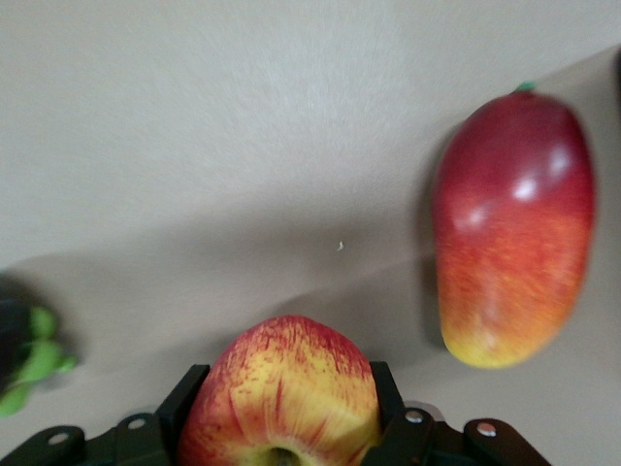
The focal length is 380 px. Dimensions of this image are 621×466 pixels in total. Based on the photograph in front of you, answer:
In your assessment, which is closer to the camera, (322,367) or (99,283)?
(322,367)

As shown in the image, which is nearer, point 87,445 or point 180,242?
point 87,445

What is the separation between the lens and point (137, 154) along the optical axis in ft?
0.58

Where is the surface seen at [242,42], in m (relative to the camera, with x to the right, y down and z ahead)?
(-0.033, -0.089, 0.171)

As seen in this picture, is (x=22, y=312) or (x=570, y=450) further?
(x=570, y=450)

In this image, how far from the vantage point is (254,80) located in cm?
17.5

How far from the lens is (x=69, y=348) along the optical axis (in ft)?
0.63

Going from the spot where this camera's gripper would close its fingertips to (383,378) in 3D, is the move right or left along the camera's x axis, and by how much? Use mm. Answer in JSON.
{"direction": "right", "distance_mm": 36}

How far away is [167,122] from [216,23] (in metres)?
0.05

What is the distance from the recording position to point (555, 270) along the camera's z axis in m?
0.14

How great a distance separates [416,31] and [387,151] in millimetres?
57

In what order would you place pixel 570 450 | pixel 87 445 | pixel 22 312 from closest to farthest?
pixel 87 445, pixel 22 312, pixel 570 450

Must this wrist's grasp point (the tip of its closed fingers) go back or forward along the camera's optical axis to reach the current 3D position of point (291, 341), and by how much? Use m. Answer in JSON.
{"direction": "back", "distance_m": 0.036}

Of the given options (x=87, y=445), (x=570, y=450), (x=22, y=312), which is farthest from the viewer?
(x=570, y=450)

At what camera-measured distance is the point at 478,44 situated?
177mm

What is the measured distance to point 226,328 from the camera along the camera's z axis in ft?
0.64

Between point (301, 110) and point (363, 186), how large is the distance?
47 mm

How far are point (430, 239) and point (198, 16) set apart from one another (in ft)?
0.50

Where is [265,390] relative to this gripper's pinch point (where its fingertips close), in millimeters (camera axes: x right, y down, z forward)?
(-4, -16, -52)

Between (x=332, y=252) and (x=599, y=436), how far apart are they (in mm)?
195

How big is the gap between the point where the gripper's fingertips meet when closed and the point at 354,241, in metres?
0.07

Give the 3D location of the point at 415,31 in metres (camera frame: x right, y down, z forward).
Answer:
(0.048, -0.096, 0.175)

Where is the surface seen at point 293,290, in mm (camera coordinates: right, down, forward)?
(-10, 28, 194)

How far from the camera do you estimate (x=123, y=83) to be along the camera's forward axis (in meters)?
0.17

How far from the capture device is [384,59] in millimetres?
176

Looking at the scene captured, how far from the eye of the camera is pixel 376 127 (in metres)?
0.18

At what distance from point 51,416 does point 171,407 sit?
0.419 feet
